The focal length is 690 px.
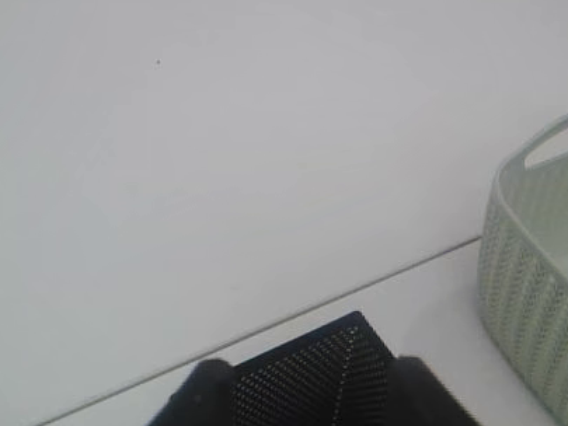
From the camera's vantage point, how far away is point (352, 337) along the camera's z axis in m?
0.243

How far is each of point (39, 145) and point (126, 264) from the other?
0.397 feet

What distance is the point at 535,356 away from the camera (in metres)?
0.314

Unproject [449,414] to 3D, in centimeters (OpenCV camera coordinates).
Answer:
(2.3, 2.8, 9.6)

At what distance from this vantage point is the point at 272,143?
0.466m

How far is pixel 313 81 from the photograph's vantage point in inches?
20.49

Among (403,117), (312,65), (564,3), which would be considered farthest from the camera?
(564,3)

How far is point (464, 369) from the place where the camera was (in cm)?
34.9

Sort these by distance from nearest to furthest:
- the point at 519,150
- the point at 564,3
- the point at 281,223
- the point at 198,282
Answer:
the point at 519,150, the point at 198,282, the point at 281,223, the point at 564,3

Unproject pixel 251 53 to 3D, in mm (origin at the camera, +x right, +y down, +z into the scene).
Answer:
(-25, -125, 543)

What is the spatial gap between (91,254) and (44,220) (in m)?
0.041

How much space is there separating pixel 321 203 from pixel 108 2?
288 millimetres

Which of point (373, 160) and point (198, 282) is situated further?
point (373, 160)

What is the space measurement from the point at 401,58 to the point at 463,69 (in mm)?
49

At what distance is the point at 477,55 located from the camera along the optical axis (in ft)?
1.838

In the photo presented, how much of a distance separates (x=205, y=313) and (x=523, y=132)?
0.270 m

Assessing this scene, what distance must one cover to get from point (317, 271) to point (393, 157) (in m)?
0.116

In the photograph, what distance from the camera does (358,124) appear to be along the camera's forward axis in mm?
488

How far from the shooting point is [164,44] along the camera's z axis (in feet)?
1.792

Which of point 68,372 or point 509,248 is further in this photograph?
point 68,372

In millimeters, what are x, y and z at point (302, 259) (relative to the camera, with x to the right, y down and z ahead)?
(10, 27, 394)

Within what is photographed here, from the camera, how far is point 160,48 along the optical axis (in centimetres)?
54.1
